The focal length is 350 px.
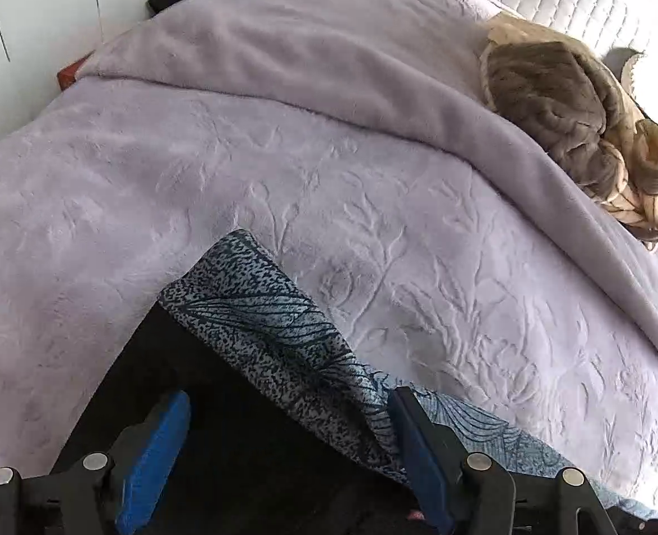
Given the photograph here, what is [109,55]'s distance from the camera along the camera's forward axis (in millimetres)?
243

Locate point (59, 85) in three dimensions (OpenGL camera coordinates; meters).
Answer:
(-0.817, 0.615, -0.733)

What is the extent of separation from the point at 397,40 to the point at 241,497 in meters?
0.44

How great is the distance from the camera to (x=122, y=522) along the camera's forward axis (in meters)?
0.05

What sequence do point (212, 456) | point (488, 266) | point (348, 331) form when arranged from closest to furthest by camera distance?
1. point (212, 456)
2. point (348, 331)
3. point (488, 266)

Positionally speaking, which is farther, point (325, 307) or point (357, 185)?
point (357, 185)

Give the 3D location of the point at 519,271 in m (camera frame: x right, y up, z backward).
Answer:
(0.146, 0.000, -0.236)

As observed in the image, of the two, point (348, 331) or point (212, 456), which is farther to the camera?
point (348, 331)

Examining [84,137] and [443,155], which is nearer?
[84,137]

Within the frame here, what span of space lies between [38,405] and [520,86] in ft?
1.51

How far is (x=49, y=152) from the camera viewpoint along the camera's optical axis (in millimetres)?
183

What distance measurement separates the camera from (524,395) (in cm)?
17.9

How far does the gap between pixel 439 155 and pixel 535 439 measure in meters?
0.22

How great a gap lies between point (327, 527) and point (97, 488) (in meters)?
0.10

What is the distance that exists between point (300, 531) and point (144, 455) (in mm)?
87

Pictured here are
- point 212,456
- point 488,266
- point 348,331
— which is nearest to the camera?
point 212,456

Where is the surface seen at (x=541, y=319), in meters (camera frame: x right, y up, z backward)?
(0.161, -0.034, -0.222)

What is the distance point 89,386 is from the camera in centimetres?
12.6

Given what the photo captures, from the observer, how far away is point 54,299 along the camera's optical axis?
139 mm

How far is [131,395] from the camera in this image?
12.4cm

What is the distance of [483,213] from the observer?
249 millimetres

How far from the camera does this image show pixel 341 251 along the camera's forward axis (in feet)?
0.64

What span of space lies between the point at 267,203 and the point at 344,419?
5.07 inches
